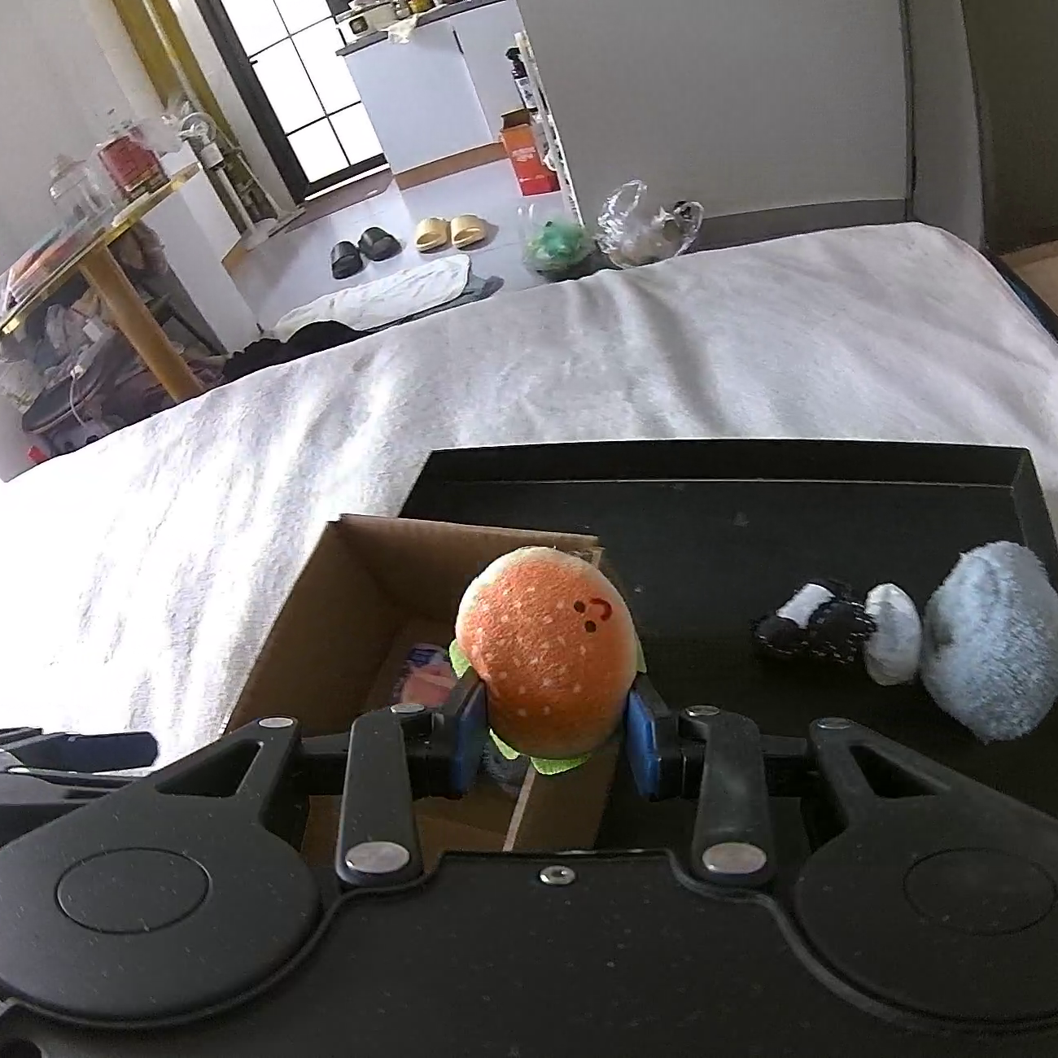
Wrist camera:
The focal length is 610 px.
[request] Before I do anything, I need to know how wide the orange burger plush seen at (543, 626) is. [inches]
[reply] That'd be about 1.3 in.
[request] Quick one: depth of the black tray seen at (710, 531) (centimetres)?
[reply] Roughly 34.4 cm from the viewpoint.
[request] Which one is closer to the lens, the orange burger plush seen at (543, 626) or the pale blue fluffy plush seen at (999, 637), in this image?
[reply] It's the orange burger plush.
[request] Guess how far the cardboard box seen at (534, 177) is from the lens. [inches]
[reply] Maybe 67.6 in.
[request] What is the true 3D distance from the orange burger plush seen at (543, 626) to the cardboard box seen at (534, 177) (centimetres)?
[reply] Close to 199.1 cm.
